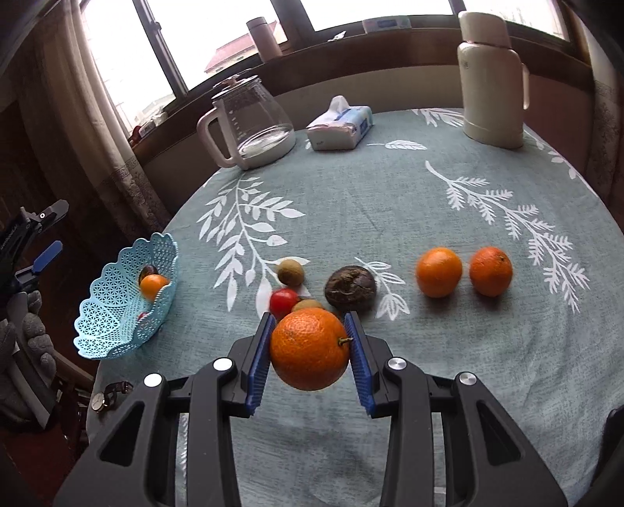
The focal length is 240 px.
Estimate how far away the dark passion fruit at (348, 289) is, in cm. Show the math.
Actual size: about 4.3 cm
Opposite edges: (324, 293), (376, 286)
Size in the image = sqrt((376 - 324)^2 + (293 - 286)^2) = 52 px
Depth = focal length * actual size / size in the image = 240 * 4.3 / 52 = 19.8 cm
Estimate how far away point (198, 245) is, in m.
0.346
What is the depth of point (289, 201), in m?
0.340
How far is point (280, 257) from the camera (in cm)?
27.0
